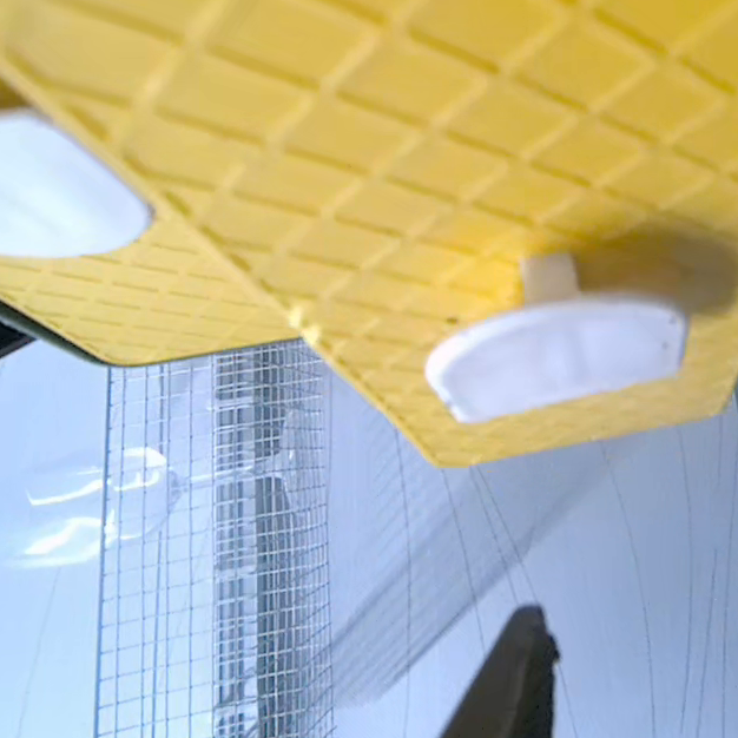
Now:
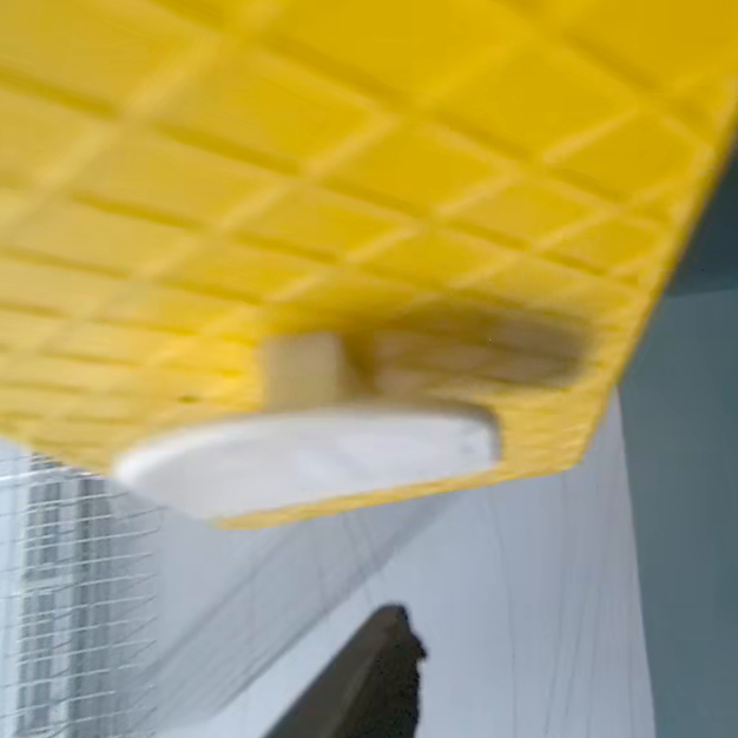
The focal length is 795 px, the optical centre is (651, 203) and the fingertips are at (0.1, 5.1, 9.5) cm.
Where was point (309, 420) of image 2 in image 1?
[568, 307]
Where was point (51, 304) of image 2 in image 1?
[399, 226]
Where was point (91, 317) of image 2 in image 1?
[418, 238]
